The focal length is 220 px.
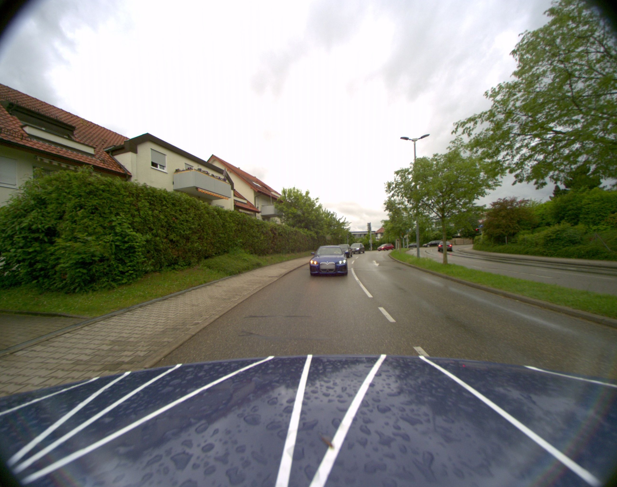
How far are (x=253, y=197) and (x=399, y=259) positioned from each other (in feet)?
65.0

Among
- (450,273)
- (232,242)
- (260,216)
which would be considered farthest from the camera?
(260,216)

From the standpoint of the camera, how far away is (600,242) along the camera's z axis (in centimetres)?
1416

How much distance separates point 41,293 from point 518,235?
3259 centimetres

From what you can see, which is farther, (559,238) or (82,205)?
(559,238)

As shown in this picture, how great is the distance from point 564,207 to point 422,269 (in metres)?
16.6

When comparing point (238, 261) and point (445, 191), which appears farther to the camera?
point (238, 261)

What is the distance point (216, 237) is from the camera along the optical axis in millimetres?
11303

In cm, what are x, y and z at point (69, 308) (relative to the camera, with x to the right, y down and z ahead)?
(-578, 156, 529)

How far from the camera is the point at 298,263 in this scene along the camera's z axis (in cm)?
1718

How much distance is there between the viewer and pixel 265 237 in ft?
54.5

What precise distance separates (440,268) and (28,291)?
50.8 feet

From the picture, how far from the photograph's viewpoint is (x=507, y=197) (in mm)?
24891

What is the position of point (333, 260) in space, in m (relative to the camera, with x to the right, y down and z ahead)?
(1.25, 0.86, 10.96)

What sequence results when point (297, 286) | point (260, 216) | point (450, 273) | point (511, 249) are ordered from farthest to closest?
point (260, 216)
point (511, 249)
point (450, 273)
point (297, 286)

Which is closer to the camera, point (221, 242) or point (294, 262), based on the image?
point (221, 242)

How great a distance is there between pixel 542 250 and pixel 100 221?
26.2m

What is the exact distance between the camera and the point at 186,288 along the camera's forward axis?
7688 mm

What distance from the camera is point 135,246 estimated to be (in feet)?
21.5

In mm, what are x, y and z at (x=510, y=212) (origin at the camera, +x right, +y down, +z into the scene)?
(21654, -3307, 23230)

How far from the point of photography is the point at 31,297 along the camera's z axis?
622 centimetres

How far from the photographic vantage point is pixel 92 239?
233 inches

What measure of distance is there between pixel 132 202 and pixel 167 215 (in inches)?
49.3
